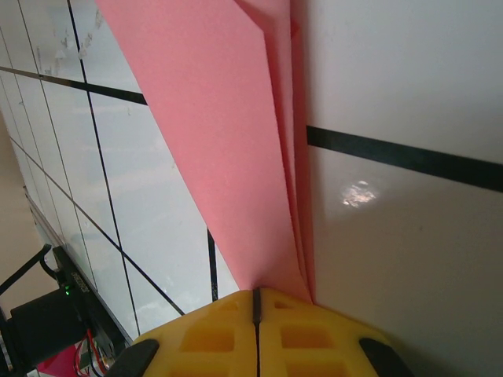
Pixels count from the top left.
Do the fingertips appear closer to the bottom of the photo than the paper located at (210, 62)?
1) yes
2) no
1
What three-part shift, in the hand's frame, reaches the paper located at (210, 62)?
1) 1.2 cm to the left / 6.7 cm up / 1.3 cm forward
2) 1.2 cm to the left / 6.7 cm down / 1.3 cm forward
1
